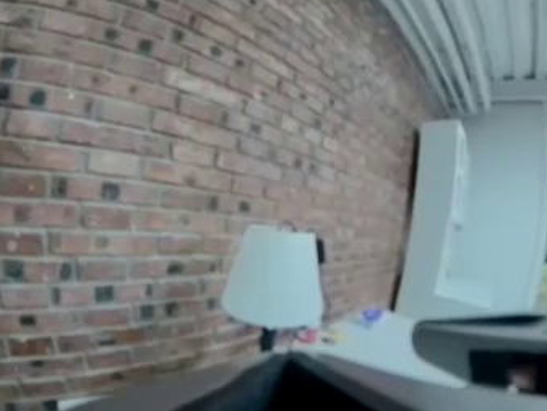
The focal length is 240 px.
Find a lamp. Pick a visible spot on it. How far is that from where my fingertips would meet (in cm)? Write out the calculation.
Where the fingertips would meet: pixel (300, 345), depth ≈ 11.0 cm
Lamp: pixel (273, 275), depth ≈ 44.0 cm
Forward = object depth - fingertip depth = 44.0 - 11.0 = 33.0 cm
Right of the fingertips ≈ -2.7 cm
Down from the fingertips ≈ 2.5 cm
Total distance = √(forward² + right² + down²) = √(33.0² + (-2.7)² + 2.5²) = 33.2 cm
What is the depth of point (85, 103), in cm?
39.3
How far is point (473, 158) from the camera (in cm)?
205.1
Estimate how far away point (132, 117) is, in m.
0.467
